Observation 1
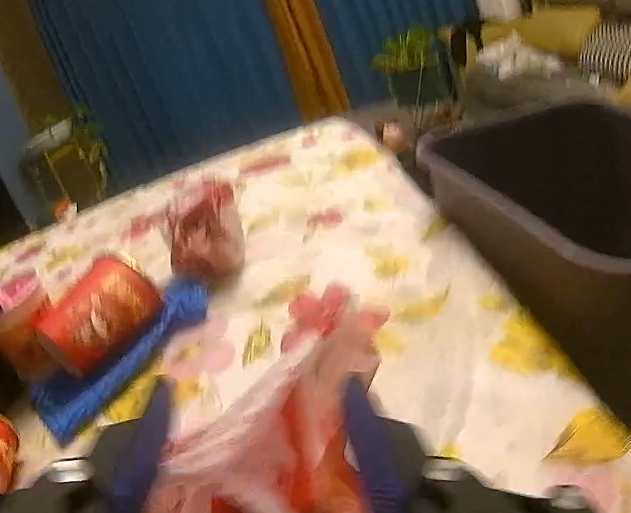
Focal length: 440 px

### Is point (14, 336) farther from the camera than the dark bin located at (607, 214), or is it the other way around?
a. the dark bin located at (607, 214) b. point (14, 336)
a

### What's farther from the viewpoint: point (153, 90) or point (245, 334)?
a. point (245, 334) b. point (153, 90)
b

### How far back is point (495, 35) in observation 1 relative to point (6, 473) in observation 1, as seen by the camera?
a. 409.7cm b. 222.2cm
b

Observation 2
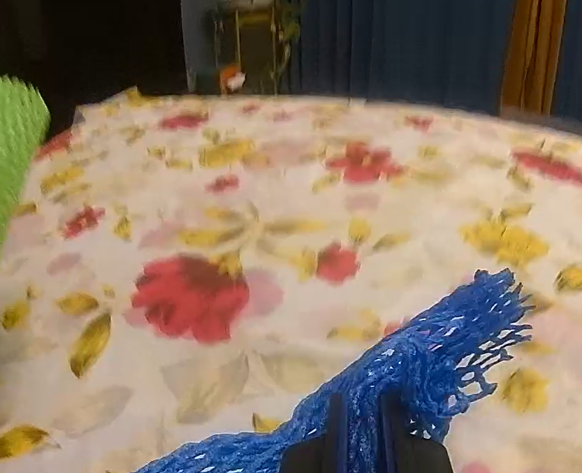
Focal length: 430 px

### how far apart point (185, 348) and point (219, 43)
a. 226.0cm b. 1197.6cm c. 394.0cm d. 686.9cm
a

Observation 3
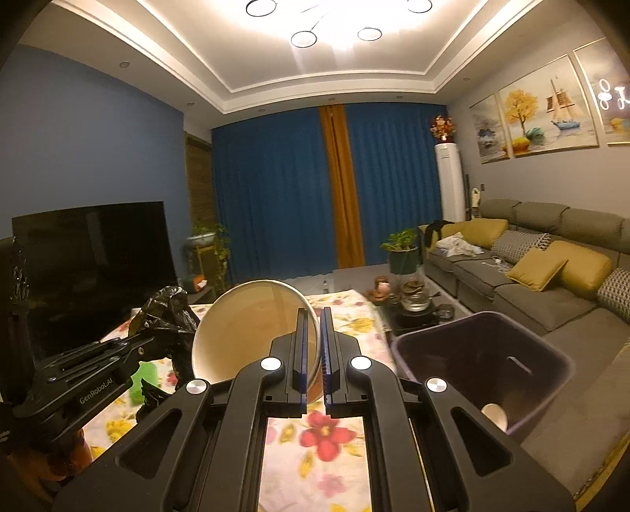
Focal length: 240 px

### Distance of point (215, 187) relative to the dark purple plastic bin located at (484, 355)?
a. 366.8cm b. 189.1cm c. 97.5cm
a

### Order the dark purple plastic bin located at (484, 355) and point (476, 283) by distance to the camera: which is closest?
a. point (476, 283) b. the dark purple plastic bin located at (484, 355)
b

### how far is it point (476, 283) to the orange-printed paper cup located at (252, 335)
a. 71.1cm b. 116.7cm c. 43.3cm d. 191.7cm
d

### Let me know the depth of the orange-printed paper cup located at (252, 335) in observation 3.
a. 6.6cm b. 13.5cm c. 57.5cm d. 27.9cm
b

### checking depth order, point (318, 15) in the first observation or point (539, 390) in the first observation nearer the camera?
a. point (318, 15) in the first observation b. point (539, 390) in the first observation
b

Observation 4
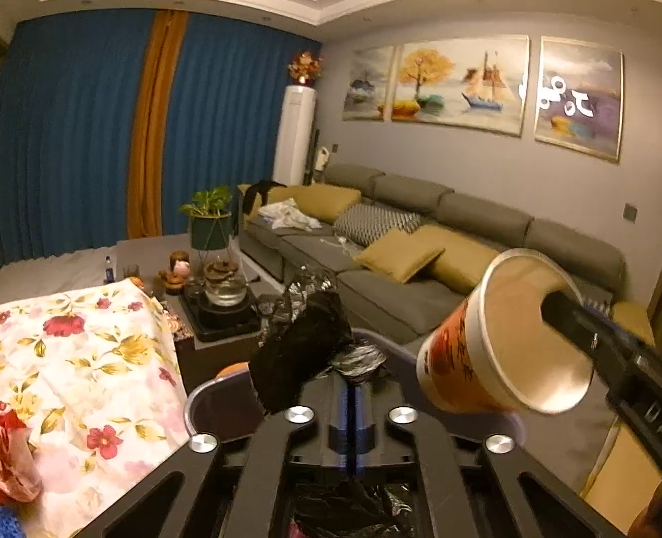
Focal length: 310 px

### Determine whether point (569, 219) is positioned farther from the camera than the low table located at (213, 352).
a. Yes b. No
a

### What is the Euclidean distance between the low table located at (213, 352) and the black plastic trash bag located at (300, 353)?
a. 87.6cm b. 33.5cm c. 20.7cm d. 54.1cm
a

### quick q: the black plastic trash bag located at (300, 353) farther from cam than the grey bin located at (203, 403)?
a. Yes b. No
b

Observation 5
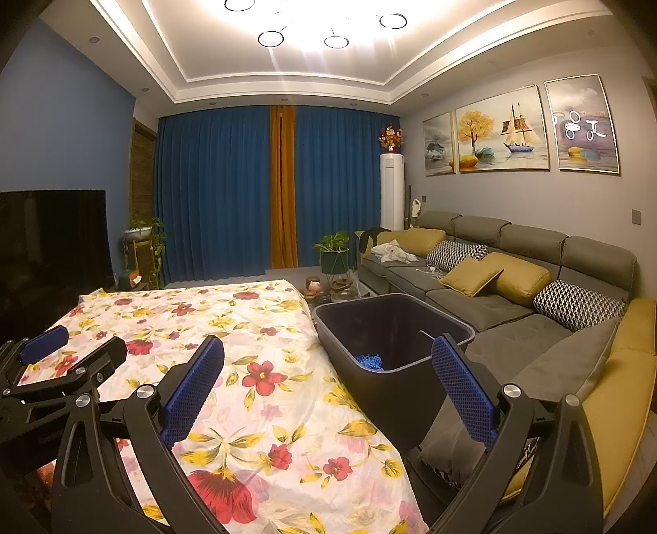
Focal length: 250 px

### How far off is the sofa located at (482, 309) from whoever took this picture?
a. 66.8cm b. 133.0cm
b

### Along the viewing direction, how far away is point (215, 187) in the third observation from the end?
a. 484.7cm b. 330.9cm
b

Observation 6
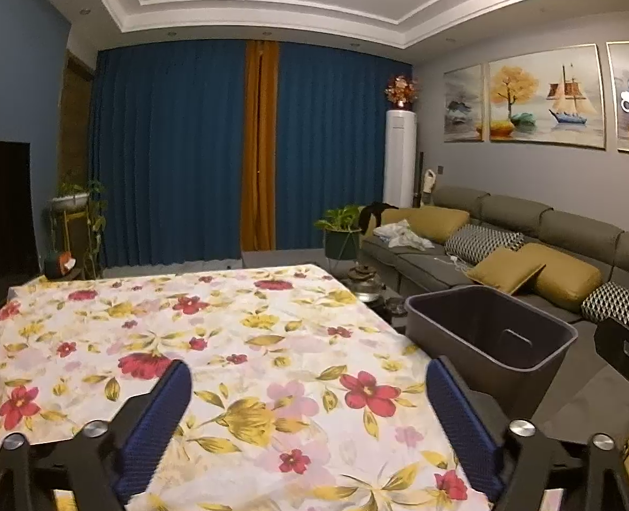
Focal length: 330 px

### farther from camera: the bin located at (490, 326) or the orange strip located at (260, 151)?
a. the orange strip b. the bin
a

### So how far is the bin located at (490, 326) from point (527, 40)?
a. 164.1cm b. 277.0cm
b

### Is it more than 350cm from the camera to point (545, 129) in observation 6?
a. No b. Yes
a

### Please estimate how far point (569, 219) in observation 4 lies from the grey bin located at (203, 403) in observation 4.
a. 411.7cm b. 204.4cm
b

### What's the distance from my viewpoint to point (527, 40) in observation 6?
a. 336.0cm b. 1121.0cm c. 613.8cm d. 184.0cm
d

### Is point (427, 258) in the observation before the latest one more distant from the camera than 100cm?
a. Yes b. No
a

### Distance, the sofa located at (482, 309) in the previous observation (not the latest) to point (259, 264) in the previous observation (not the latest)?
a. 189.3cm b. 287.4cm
b

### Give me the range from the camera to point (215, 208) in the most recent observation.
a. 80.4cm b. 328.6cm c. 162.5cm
b

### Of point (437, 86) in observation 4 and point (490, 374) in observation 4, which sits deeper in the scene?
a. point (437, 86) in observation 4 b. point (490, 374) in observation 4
a

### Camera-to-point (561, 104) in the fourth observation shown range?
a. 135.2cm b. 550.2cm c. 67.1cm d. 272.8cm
a

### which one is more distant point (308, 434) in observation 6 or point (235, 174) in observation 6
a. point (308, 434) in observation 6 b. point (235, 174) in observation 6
b

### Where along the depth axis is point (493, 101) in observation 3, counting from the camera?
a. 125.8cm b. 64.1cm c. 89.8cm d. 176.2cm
d

